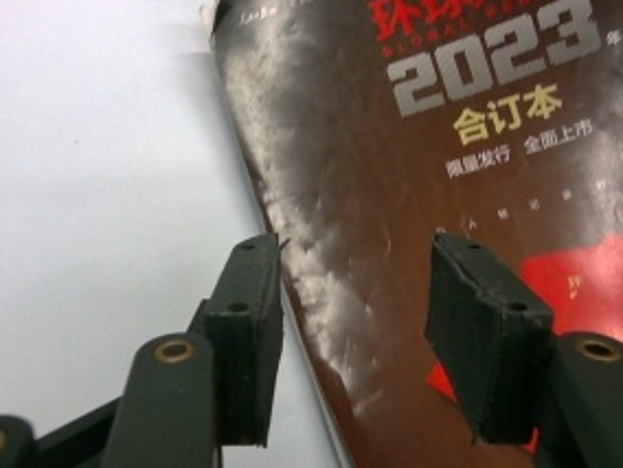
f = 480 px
Of the point at (132, 227) and the point at (93, 376), the one in front from the camera's view is the point at (93, 376).
Of the point at (126, 306) and the point at (510, 86), the more remote from the camera is the point at (510, 86).
The segment joining the point at (126, 306) and the point at (69, 343) has a length of 0.8 inches.
From the camera's viewpoint, the closer of the point at (69, 343) and the point at (194, 258) is the point at (69, 343).
The distance separating the point at (310, 201) and the point at (93, 376) is roughly 3.9 inches.
